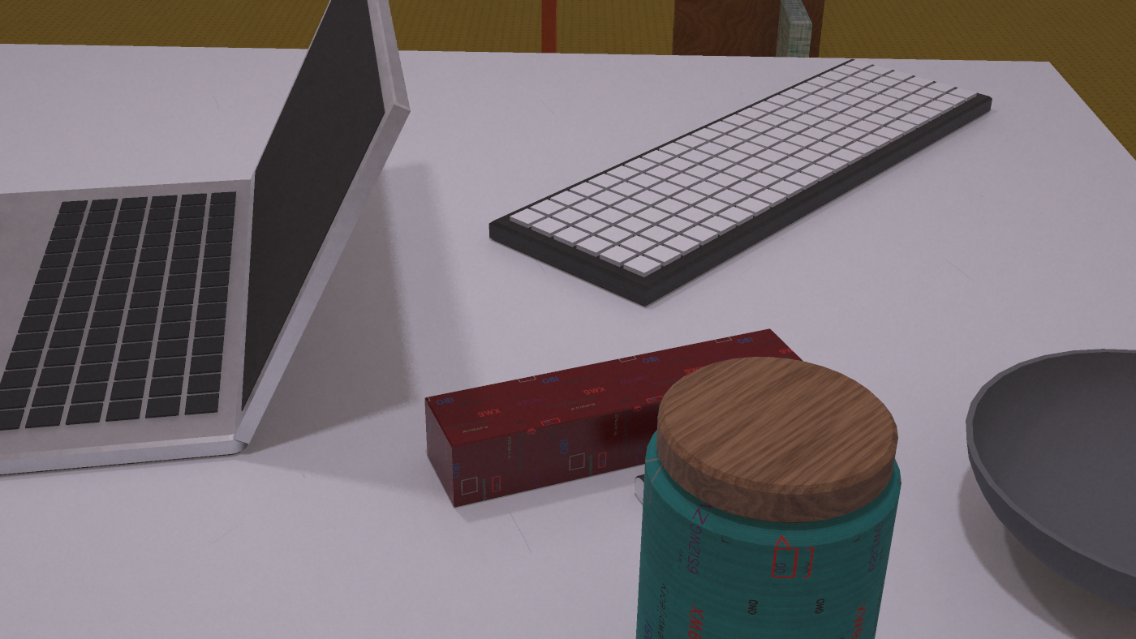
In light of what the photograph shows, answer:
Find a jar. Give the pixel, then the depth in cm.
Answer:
[767,505], 42.2 cm

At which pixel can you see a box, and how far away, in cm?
[565,419], 63.4 cm

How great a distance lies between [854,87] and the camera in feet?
3.530

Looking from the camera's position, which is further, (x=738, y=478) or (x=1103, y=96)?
(x=1103, y=96)

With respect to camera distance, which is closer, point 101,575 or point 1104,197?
point 101,575

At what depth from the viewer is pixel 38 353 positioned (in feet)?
2.365

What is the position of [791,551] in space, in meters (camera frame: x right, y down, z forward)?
(0.070, 0.073, 0.426)

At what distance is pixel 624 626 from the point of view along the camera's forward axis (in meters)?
0.566

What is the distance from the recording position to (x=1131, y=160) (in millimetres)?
998

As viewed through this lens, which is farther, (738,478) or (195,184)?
(195,184)

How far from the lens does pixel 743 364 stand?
48.1 cm

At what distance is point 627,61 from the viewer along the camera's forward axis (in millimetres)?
1172

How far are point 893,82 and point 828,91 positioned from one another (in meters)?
0.060

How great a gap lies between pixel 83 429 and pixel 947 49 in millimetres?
3278

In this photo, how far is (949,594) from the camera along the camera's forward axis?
1.921 feet

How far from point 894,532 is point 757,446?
0.697ft

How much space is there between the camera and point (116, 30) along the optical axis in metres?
3.639

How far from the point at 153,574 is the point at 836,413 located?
31.3 cm

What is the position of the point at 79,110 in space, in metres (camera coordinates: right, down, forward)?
(-0.382, -0.163, 1.055)
